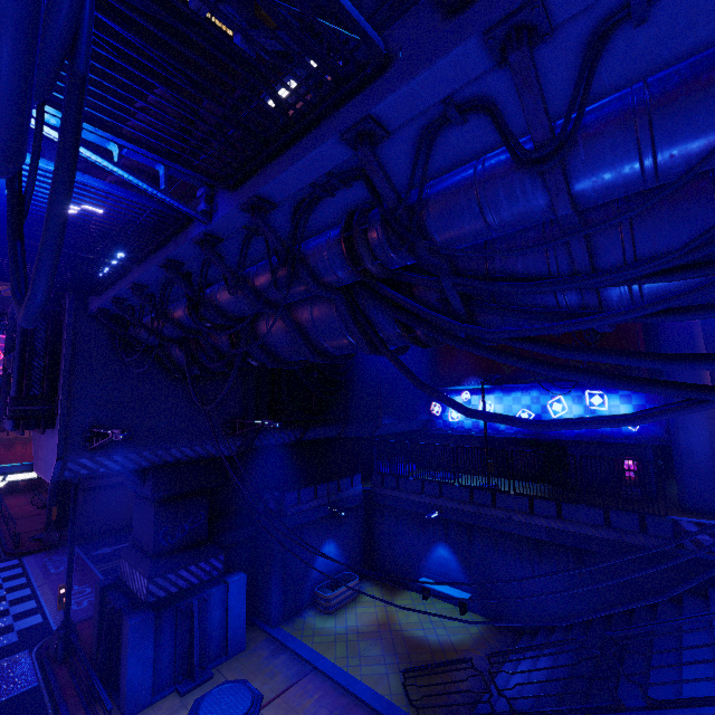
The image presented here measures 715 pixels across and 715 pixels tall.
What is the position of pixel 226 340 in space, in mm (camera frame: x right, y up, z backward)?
(-3385, 447, -9219)

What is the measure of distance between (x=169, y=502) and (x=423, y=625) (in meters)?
11.3

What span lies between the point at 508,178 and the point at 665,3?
144 cm

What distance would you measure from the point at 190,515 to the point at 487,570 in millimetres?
12320

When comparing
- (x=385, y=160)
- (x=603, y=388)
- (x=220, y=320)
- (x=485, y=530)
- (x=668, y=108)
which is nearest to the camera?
(x=668, y=108)

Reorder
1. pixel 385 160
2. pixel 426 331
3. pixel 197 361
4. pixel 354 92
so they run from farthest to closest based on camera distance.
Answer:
1. pixel 197 361
2. pixel 426 331
3. pixel 385 160
4. pixel 354 92

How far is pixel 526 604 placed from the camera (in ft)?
46.1

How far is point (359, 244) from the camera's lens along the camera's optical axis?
4.77 metres

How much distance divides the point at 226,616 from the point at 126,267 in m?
12.8

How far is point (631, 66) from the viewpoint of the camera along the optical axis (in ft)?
10.1

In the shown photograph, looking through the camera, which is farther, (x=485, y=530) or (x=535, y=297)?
(x=485, y=530)

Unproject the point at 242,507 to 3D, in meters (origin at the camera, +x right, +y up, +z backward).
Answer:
(-5.23, -6.86, -16.31)

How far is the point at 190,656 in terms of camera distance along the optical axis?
12.2 meters

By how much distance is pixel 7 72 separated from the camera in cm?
77

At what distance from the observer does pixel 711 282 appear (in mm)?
2994

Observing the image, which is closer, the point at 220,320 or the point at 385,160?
the point at 385,160

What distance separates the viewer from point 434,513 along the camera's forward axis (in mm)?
16188

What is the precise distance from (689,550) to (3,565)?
34.4 metres

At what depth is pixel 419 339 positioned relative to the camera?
604cm

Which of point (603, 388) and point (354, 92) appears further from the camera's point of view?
point (603, 388)

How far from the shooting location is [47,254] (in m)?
1.52

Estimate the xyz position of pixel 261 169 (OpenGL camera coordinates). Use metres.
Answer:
(-1.23, 2.43, -4.62)

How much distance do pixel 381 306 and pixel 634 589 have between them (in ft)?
45.3
